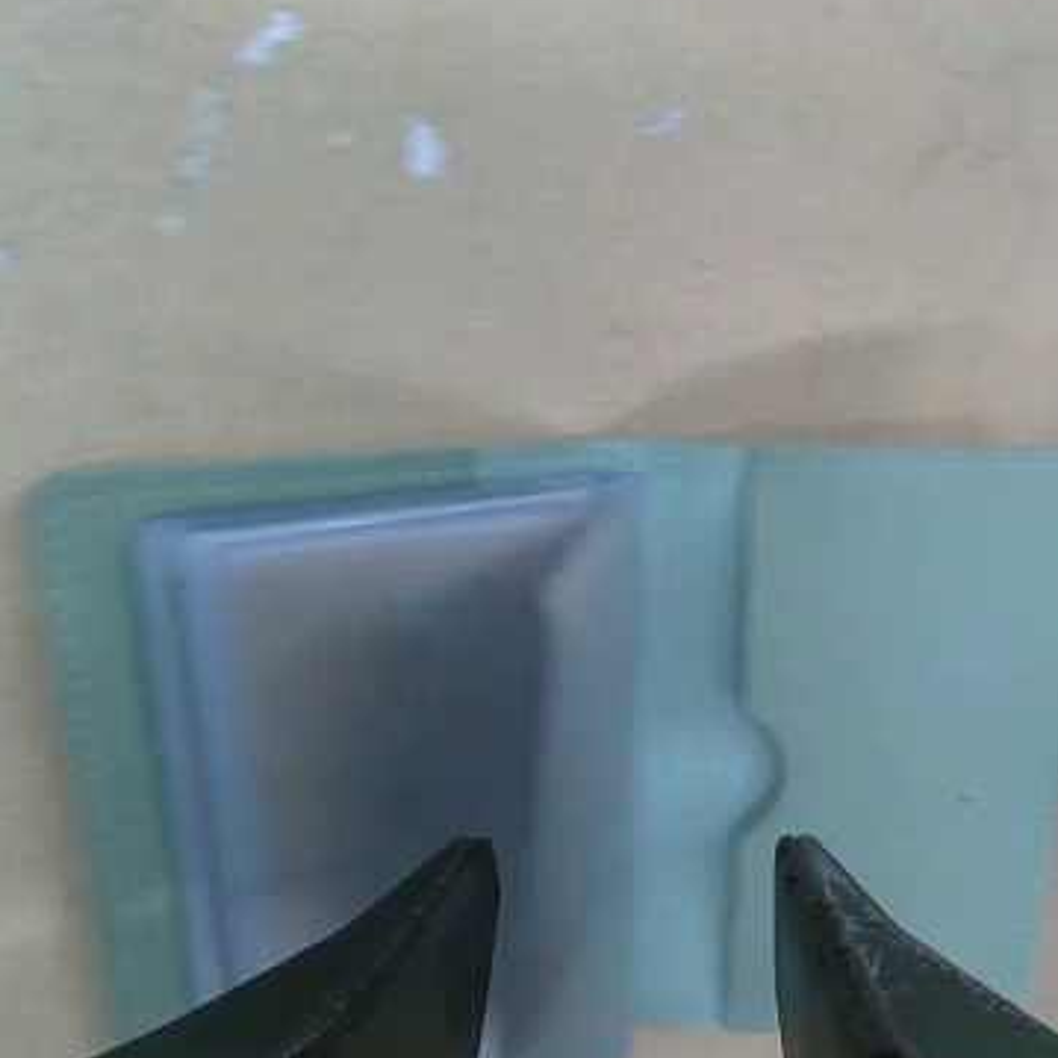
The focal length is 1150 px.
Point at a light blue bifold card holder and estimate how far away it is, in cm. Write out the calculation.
Position in the image: (626, 661)
Endpoints: (90, 868), (1049, 817)
Span in the image = √((1049 - 90)² + (868 - 817)²) = 960 px
True span ≈ 15.0 cm
Distance from the camera = focal length × true span / span in the image = 1150 × 15.0 / 960 = 18.0 cm
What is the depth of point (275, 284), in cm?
14.5
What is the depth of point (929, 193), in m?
0.20
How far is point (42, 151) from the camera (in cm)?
12.8
